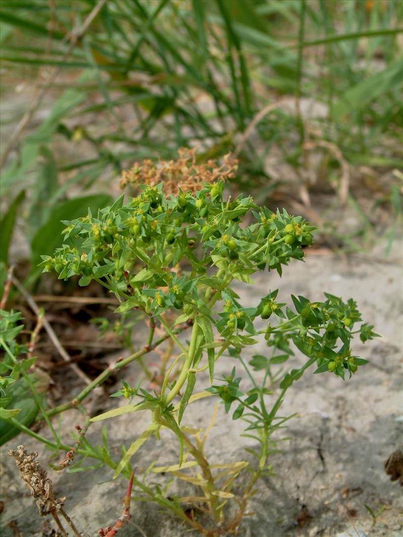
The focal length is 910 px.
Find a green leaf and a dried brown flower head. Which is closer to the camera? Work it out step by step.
Green leaf: pixel (56, 227), depth ~ 40.5 cm
Dried brown flower head: pixel (179, 172), depth ~ 34.1 cm
Comparison: 34.1 < 40.5
Closer: dried brown flower head
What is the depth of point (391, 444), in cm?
32.8
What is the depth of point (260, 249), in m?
0.25
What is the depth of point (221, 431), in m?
0.33
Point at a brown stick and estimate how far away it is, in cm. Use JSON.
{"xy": [50, 331], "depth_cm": 37.3}
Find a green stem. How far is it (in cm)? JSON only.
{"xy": [110, 373], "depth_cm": 29.8}
